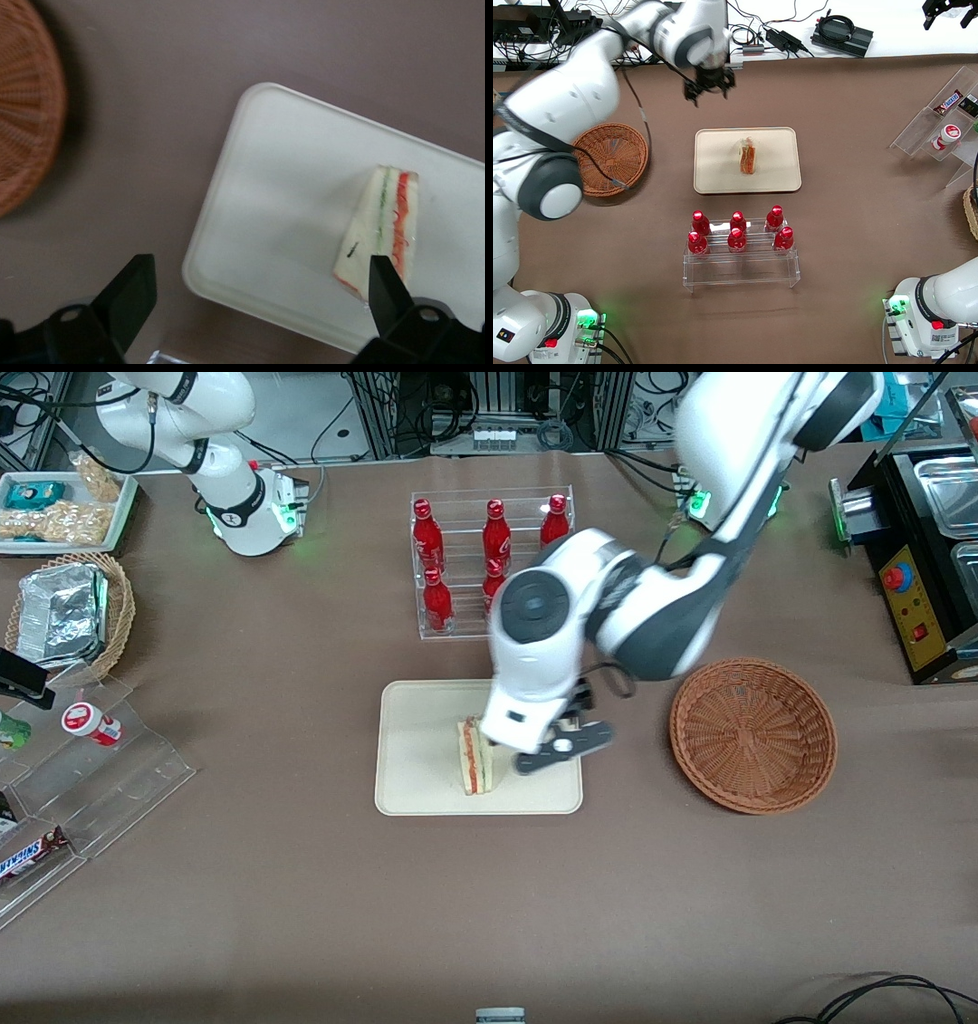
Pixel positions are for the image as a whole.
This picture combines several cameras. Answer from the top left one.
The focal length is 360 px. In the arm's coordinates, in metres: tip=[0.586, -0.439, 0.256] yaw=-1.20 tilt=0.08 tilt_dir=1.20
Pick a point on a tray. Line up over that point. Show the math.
Tray: pixel (271, 195)
Spot straight below the gripper: (293, 164)
Error right in the image: about -0.025 m
Error up in the image: about -0.036 m
Image right, in the arm's axes = (cos(yaw), sin(yaw)) = (cos(-1.20), sin(-1.20)) = (0.362, -0.932)
Image up, in the arm's axes = (-sin(yaw), cos(yaw)) = (0.932, 0.362)
Move = error right * image right + error up * image up = -0.025 * (0.362, -0.932) + (-0.036) * (0.932, 0.362) = (-0.043, 0.010) m
Target = tip + move = (0.586, -0.439) + (-0.043, 0.010) = (0.543, -0.429) m
Distance to move = sqrt((-0.043)^2 + 0.010^2) = 0.044 m
Lined up before the move (within 0.02 m)? 0.044 >= 0.02, so no
